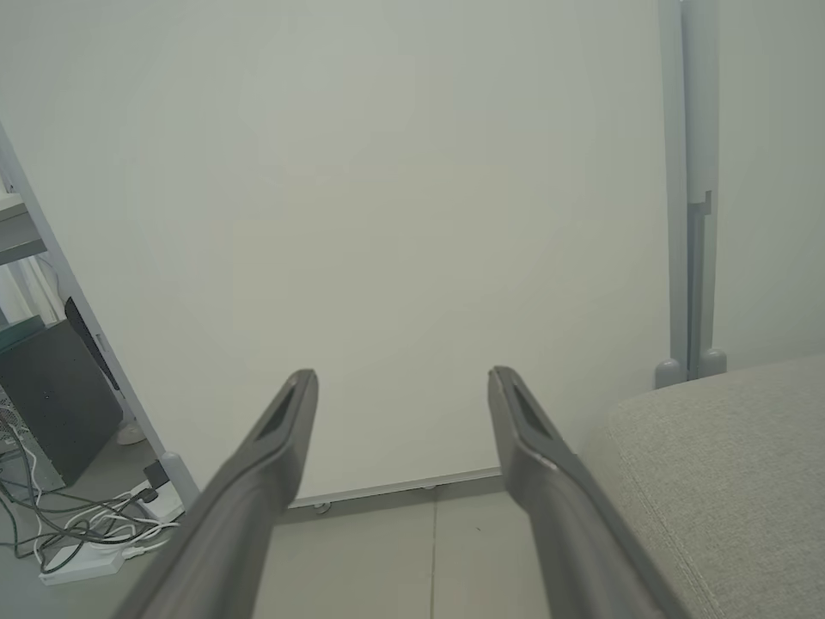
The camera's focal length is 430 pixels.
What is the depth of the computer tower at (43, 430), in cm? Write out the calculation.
Physical size ≈ 45.6 cm
Opposite edges: (2, 350), (71, 484)
Size in pixels = √((71 - 2)² + (484 - 350)²) = 151 px
Depth = focal length · physical size / size in pixels = 430 · 45.6 / 151 = 129.9 cm
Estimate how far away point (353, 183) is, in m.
0.635
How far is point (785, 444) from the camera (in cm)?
32.2
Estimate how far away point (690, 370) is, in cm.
71.1
